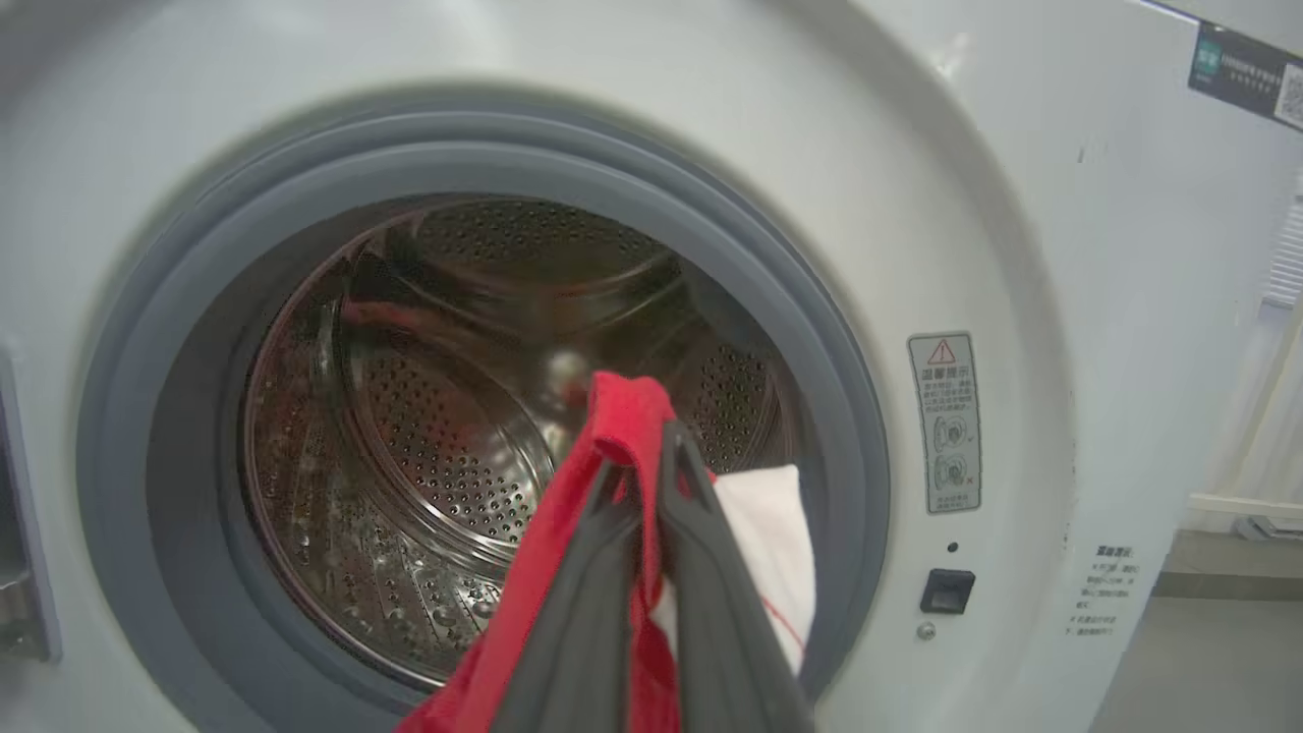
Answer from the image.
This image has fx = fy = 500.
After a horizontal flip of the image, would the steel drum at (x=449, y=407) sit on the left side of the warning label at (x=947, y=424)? no
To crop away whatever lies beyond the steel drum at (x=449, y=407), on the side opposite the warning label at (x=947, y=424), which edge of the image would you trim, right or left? left
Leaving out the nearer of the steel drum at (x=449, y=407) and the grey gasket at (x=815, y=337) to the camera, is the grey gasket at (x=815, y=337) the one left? no
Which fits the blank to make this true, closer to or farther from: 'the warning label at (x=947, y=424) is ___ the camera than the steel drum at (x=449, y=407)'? closer to
